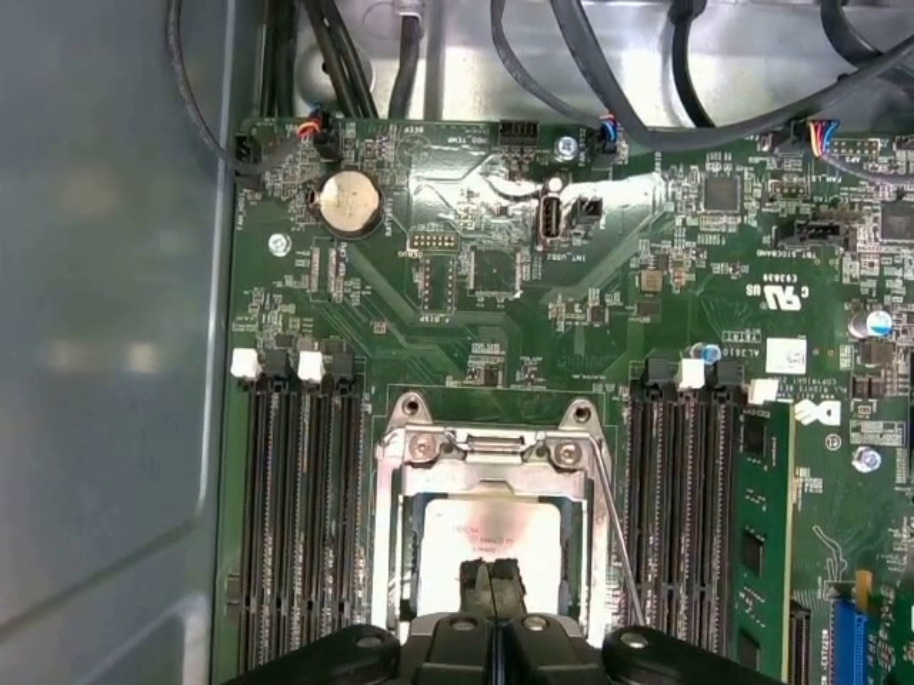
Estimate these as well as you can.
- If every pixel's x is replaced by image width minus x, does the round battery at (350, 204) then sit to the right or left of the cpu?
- right
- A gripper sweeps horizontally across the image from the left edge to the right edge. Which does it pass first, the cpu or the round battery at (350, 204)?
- the round battery
